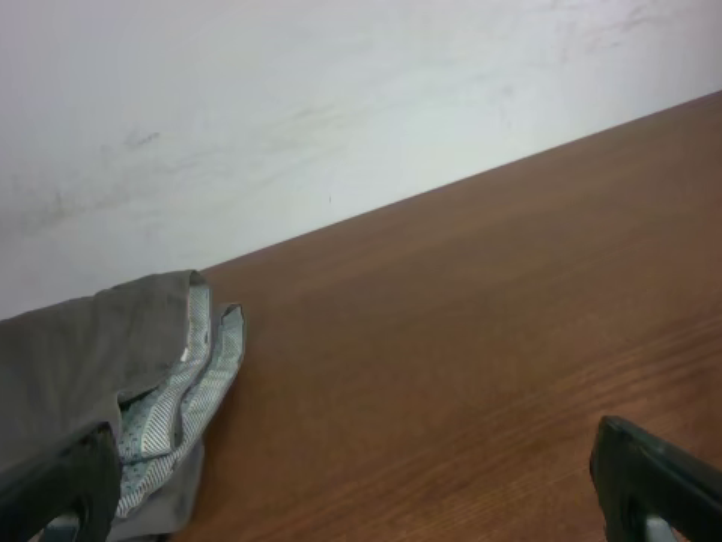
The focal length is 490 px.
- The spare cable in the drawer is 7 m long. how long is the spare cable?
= 7 m
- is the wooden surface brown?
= Yes, it's brown.
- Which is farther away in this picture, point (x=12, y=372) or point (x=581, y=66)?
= point (x=581, y=66)
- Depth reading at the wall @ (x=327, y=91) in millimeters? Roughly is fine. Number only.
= 574
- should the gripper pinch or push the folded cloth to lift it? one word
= Pinch
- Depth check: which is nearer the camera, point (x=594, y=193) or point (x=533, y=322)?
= point (x=533, y=322)
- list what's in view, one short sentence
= A folded grey cloth item with striped trim, a brown wooden surface, a white wall and two dark gripper fingers.
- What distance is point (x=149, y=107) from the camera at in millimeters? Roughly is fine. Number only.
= 528
